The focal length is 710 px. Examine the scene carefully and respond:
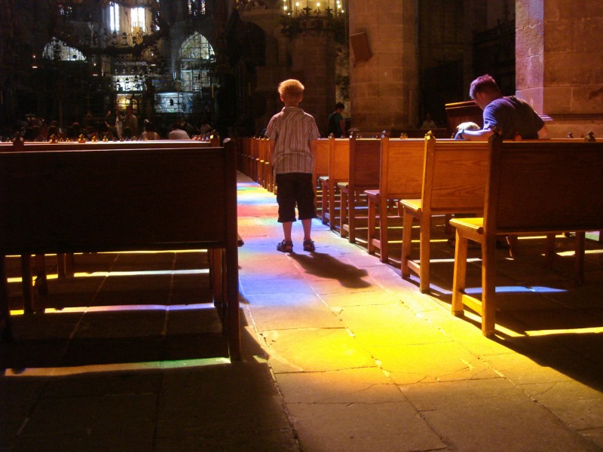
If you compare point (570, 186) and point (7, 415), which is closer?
point (7, 415)

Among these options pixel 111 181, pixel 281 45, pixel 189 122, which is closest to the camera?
pixel 111 181

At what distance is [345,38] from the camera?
824 inches

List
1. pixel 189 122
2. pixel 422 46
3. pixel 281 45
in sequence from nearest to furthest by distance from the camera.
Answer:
pixel 281 45 → pixel 422 46 → pixel 189 122

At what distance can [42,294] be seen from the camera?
4.60 m

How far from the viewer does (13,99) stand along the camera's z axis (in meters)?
33.6

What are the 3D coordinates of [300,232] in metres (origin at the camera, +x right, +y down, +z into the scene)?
(-0.01, 0.07, 7.52)

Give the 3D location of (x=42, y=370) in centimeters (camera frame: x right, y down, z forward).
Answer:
(-113, 63, 311)

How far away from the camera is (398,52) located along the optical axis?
13.6 meters

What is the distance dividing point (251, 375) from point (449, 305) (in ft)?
5.41

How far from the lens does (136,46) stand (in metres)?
40.5

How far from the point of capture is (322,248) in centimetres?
639

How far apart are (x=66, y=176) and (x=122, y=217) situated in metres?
0.30

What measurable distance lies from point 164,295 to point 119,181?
1.57 m

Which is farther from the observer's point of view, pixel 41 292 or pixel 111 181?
pixel 41 292

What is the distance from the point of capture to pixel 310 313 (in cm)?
407

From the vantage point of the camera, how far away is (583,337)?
3.51m

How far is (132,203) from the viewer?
10.3 ft

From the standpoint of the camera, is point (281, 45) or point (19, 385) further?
point (281, 45)

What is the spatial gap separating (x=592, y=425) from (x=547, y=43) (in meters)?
5.82

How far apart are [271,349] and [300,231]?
167 inches

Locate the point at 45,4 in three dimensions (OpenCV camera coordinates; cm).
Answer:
(-1511, -1307, 4203)

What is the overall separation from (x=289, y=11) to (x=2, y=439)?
16.2 m
